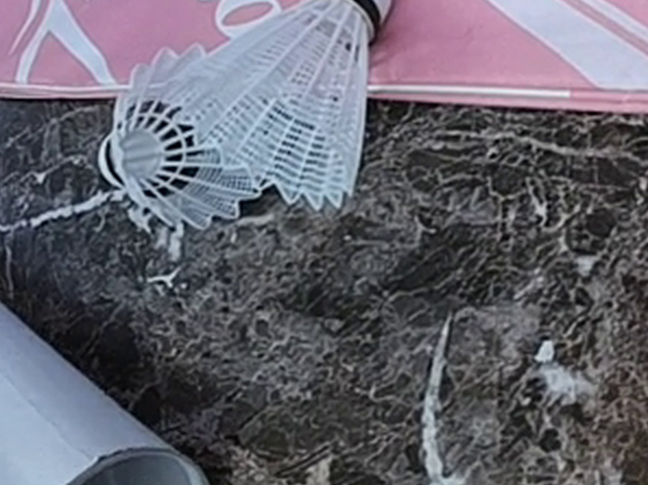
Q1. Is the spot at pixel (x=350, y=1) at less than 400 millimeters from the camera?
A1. Yes

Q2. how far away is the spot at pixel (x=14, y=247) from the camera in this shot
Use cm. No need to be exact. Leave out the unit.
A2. 37

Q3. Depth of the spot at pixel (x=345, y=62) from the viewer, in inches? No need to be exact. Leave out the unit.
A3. 8

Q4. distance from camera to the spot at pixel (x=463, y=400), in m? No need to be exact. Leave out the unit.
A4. 0.20

